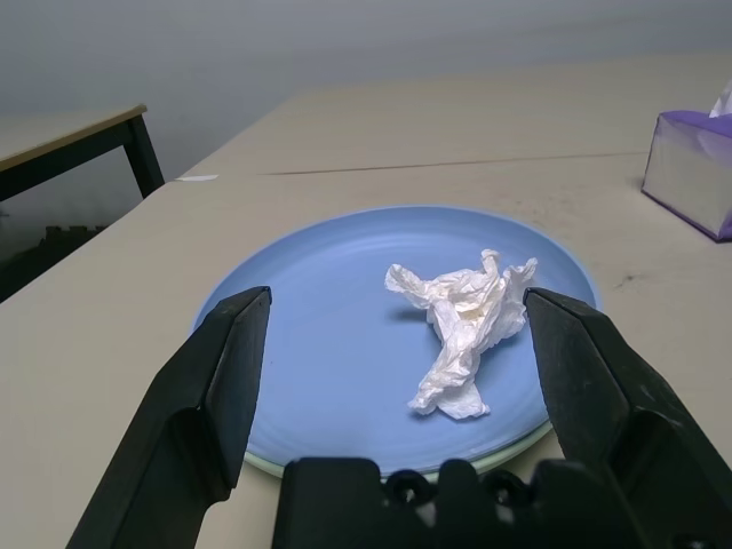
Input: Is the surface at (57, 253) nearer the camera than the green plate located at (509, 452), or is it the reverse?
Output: the green plate located at (509, 452)
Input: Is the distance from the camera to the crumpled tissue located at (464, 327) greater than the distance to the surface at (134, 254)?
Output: no
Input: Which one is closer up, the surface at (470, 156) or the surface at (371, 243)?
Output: The surface at (371, 243) sits closer.
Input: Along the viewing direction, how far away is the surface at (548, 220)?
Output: It's about 33.1 centimeters away.
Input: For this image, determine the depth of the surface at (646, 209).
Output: That's 32.7 centimeters.
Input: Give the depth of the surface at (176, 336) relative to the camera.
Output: The depth is 25.9 centimeters.
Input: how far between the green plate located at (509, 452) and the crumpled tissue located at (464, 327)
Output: That's roughly 4.9 centimeters.
